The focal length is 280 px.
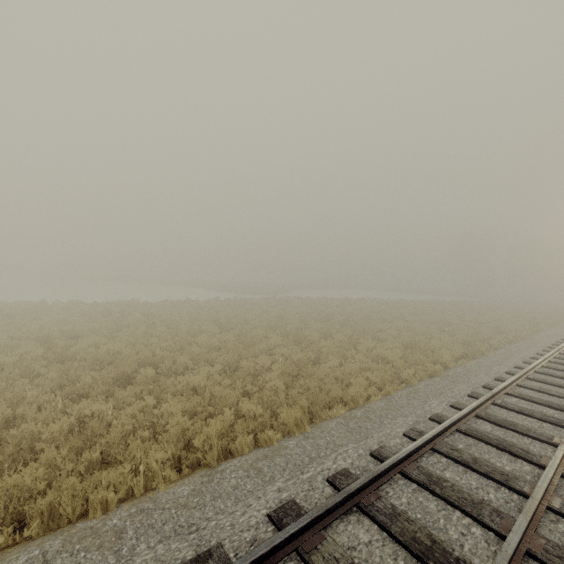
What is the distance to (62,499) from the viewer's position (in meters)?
4.04

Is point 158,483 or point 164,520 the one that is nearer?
point 164,520

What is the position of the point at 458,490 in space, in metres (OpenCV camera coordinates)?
(2.58, 3.05, 4.12)

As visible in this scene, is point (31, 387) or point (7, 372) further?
point (7, 372)

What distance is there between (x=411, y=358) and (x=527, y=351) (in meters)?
6.23

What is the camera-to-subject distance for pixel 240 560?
2.82 metres

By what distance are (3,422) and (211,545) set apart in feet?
19.5

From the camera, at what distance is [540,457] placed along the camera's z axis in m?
4.96

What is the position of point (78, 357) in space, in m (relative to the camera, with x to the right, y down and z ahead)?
(-7.41, 2.75, 10.28)

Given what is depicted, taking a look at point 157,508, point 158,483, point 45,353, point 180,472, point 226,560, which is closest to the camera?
point 226,560

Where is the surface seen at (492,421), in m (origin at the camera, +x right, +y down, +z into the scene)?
(4.60, 3.06, 6.17)

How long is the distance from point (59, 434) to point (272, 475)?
442 centimetres

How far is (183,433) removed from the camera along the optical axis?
18.8 ft

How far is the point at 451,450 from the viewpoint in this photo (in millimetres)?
5055

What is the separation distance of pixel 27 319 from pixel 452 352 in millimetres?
21998

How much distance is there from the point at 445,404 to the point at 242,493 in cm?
549

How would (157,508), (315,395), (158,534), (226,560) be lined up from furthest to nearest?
(315,395)
(157,508)
(158,534)
(226,560)

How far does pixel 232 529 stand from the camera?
3420 mm

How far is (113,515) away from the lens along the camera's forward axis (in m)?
3.72

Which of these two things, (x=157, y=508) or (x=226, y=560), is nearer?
(x=226, y=560)

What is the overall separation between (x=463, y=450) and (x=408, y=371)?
3.91m
